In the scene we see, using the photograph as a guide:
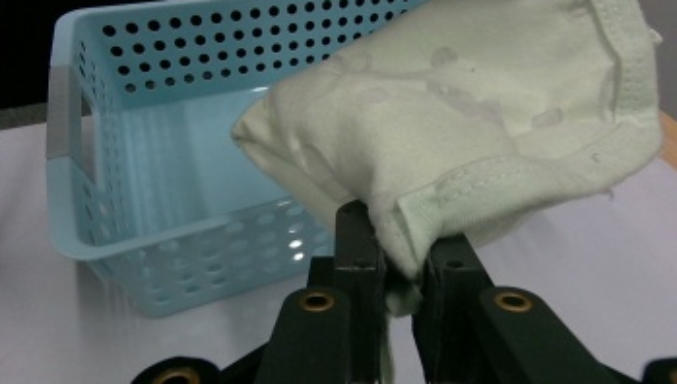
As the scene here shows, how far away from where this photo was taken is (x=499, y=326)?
0.202ft

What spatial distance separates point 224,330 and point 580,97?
20.9 centimetres

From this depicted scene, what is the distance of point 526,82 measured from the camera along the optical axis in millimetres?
109

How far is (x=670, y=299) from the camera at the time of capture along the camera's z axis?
0.26 m

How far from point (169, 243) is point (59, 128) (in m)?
0.09

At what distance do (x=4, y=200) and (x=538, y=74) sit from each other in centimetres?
33.8

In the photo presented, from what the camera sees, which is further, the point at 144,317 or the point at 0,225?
the point at 0,225

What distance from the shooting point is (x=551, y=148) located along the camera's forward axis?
0.10 meters

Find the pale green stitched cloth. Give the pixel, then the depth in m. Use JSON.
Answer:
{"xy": [468, 121], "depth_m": 0.098}

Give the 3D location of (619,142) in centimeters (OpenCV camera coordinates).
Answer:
(6.8, -1.2, 9.9)

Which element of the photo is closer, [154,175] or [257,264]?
[257,264]

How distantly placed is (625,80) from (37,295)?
0.987 feet

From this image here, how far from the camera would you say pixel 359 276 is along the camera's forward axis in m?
0.08

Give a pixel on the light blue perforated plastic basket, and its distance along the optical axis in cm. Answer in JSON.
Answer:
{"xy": [185, 101], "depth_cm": 36.3}

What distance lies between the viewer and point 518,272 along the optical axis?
0.27 metres

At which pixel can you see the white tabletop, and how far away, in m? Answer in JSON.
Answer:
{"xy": [625, 295], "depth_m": 0.260}

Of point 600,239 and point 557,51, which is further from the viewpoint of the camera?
point 600,239

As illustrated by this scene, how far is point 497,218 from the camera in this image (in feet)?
0.29

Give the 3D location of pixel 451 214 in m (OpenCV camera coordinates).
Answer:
(0.024, 0.005, 0.088)

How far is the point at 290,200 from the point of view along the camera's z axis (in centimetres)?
19.6
